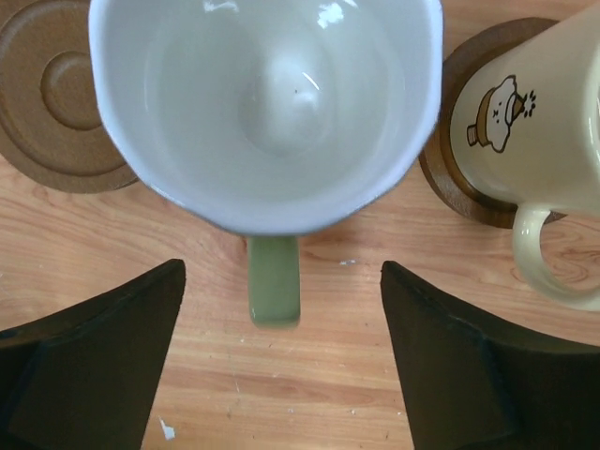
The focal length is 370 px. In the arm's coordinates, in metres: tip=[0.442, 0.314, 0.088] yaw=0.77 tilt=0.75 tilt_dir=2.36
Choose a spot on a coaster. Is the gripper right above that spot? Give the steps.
Coaster: at (54, 140)
Going straight down, the gripper lands at: (281, 270)
Error right in the image ~ -0.126 m
Error up in the image ~ 0.058 m
Image right, in the arm's axes = (cos(yaw), sin(yaw)) = (cos(0.77), sin(0.77)) = (0.718, 0.696)
Image up, in the arm's axes = (-sin(yaw), cos(yaw)) = (-0.696, 0.718)
Move = error right * image right + error up * image up = -0.126 * (0.718, 0.696) + 0.058 * (-0.696, 0.718) = (-0.131, -0.046) m
New position = tip + move = (0.442, 0.314) + (-0.131, -0.046) = (0.311, 0.268) m
Length of the move = sqrt((-0.131)**2 + (-0.046)**2) = 0.139 m
Lined up (within 0.02 m)? 0.139 >= 0.02, so no
